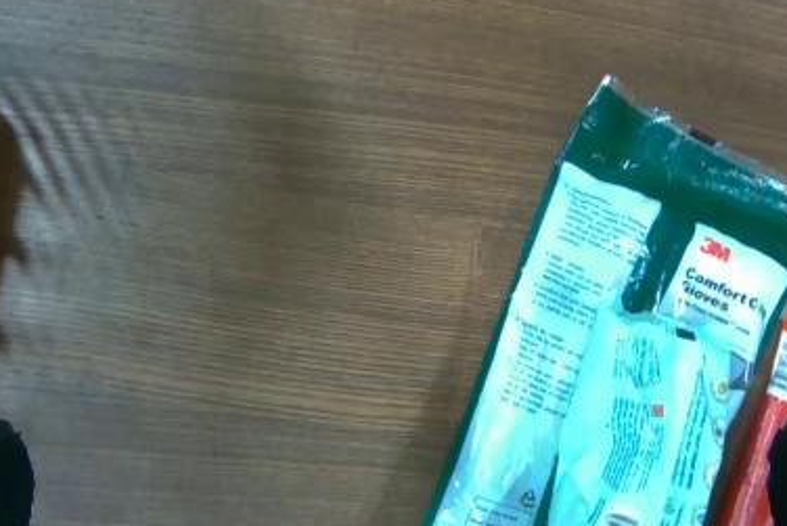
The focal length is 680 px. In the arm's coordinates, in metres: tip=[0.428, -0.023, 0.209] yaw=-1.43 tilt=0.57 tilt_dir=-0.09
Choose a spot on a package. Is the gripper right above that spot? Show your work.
Package: pixel (672, 223)
Going straight down, the gripper lands at: (343, 338)
Offset right in the image ≈ 0.156 m
Offset up in the image ≈ 0.056 m
Image right, in the arm's axes = (cos(yaw), sin(yaw)) = (cos(-1.43), sin(-1.43)) = (0.140, -0.990)
Image up, in the arm's axes = (-sin(yaw), cos(yaw)) = (0.990, 0.140)
Move = offset right × image right + offset up × image up = 0.156 × (0.140, -0.990) + 0.056 × (0.990, 0.140) = (0.077, -0.147) m
Goal = tip + move = (0.428, -0.023) + (0.077, -0.147) = (0.505, -0.170) m
Length of the move = √(0.077² + (-0.147)²) = 0.166 m
Lined up (within 0.02 m)? 0.166 ≥ 0.02, so no
